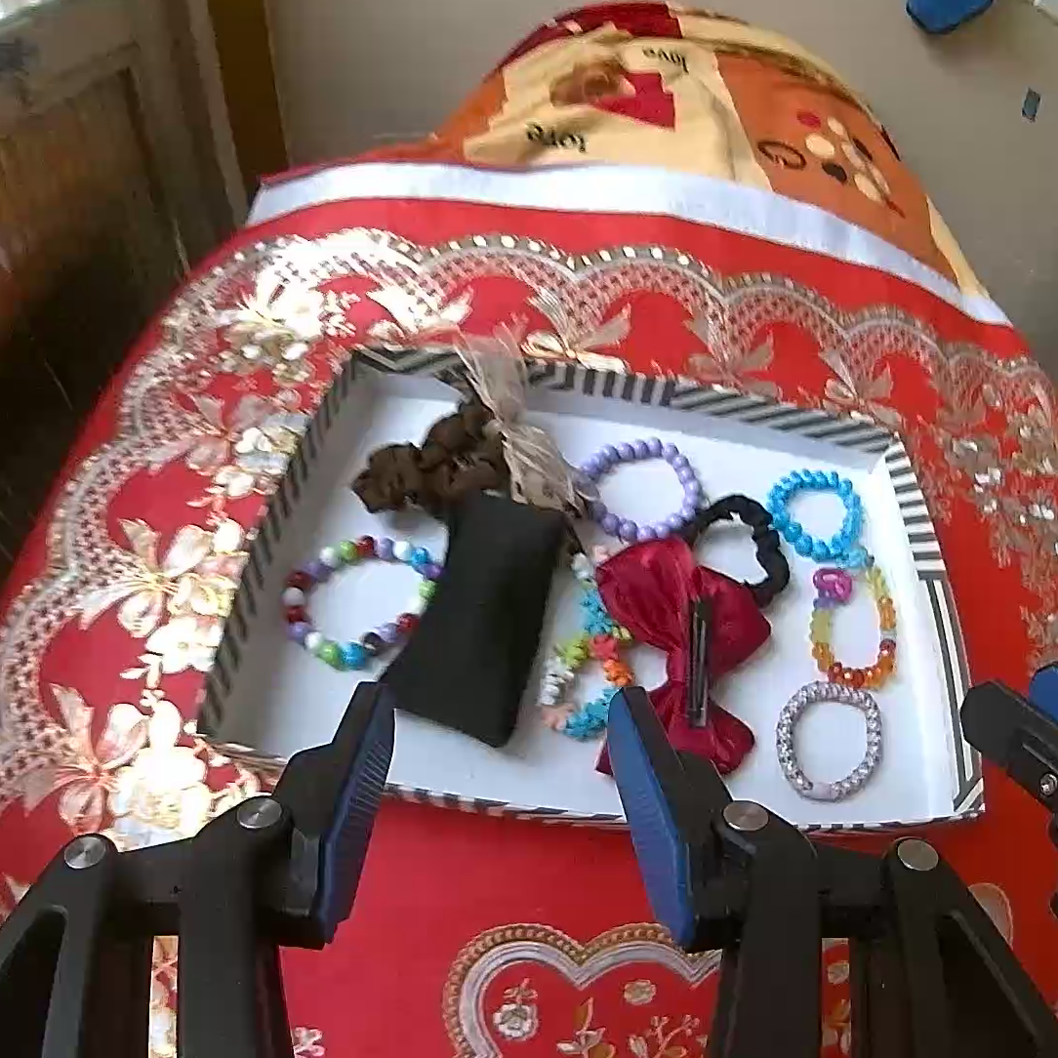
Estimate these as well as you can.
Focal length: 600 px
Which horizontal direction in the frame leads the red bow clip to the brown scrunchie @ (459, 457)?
left
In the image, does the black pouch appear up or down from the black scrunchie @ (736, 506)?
down
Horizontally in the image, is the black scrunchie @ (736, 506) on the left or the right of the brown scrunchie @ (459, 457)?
right
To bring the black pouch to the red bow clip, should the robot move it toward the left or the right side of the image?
right
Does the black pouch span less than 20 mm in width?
no
